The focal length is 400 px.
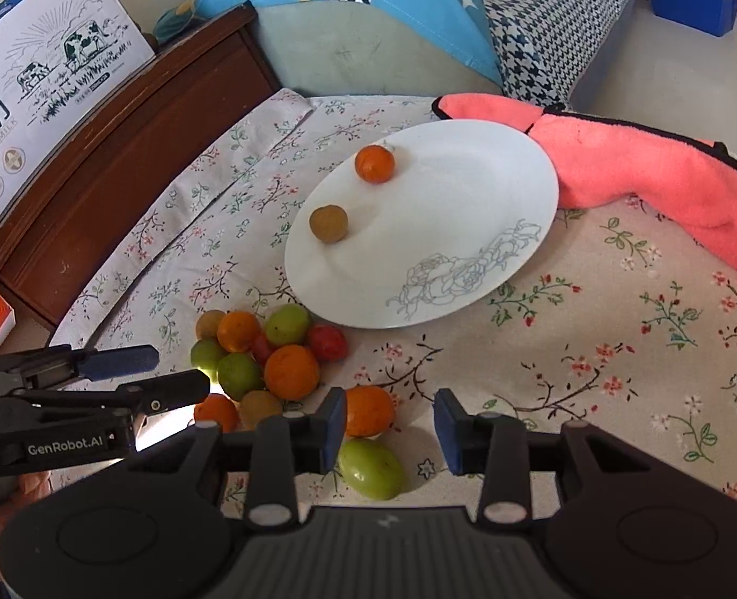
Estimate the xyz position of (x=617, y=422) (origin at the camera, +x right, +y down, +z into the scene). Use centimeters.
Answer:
(12.1, 6.0, 16.1)

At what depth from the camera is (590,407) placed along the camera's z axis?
0.171m

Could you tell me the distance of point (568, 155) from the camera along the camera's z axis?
235 mm

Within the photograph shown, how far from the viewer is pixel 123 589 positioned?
0.035m

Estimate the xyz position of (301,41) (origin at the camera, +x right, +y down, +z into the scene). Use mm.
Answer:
(-91, -336, 437)

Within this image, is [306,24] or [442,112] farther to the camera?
[306,24]

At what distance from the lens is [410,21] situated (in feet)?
1.081

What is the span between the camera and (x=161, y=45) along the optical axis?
57.7 cm

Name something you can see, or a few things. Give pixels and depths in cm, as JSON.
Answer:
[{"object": "white plate", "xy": [445, 199], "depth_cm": 28.1}, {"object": "brownish-green fruit", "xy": [327, 222], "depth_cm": 28.9}, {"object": "pink cloth", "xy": [687, 194], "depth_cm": 17.8}, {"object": "green fruit", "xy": [372, 469], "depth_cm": 17.5}]

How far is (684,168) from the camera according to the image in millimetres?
173

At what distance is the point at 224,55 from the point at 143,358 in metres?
0.419

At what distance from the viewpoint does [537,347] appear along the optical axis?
0.201 metres

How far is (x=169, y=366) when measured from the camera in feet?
1.002

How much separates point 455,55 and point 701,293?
0.317 metres

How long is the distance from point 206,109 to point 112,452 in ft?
1.486

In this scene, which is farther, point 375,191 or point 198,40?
point 198,40

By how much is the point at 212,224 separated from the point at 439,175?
251 mm

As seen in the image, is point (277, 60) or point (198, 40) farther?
point (277, 60)
